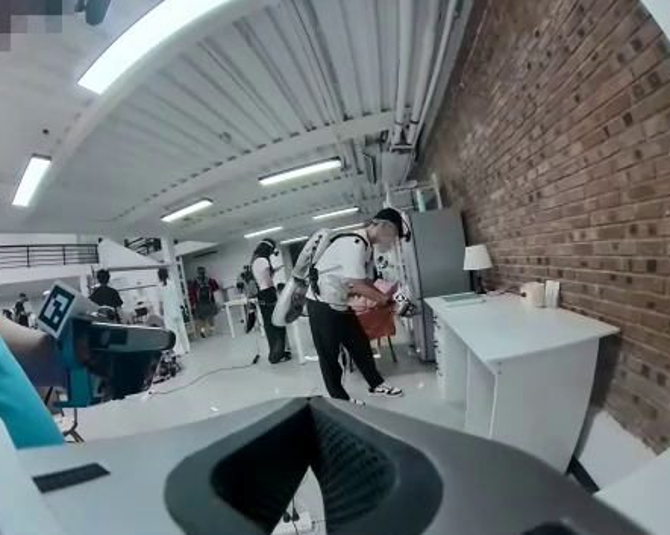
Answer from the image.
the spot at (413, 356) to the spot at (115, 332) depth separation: 2.16m
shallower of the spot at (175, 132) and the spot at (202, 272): The spot at (175, 132)
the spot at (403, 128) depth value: 2.39m
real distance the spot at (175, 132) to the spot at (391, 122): 2.51m
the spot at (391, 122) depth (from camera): 2.62m
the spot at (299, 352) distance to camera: 2.59m
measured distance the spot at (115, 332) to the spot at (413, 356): 2.59m
